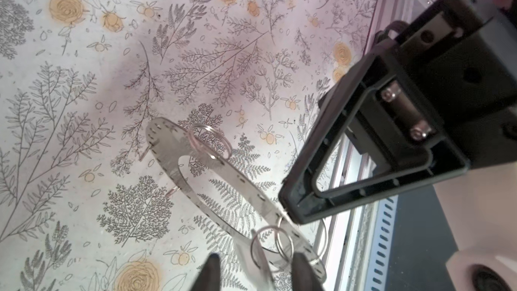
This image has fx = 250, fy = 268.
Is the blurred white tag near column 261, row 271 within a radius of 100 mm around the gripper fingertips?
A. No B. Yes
A. No
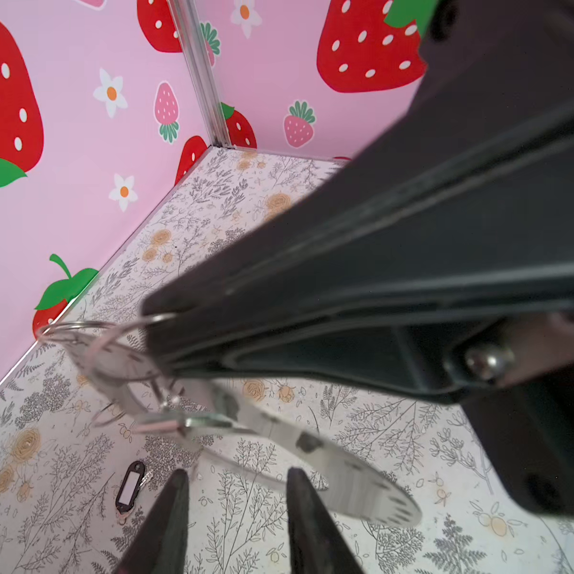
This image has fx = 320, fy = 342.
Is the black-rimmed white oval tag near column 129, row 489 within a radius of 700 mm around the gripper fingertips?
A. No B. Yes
B. Yes
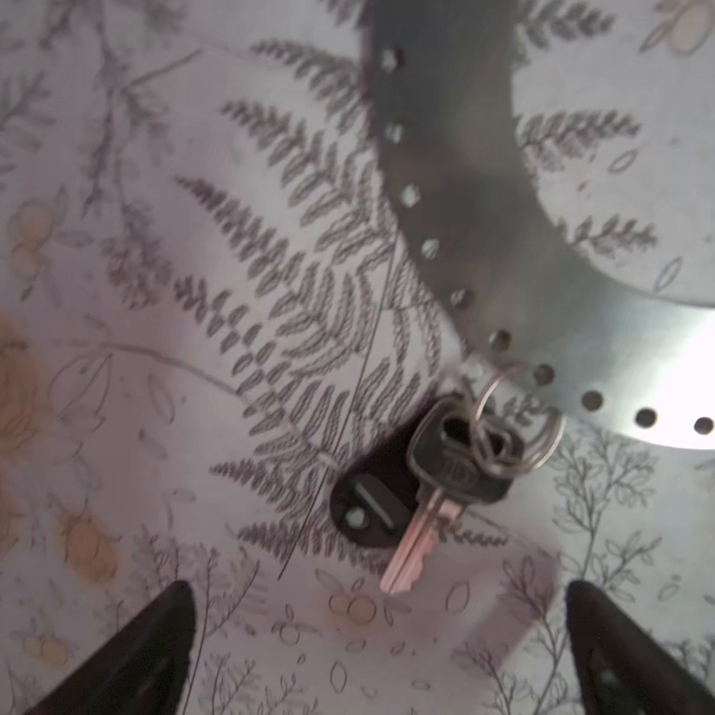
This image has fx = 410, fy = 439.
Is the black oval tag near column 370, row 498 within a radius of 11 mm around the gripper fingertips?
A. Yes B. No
B. No
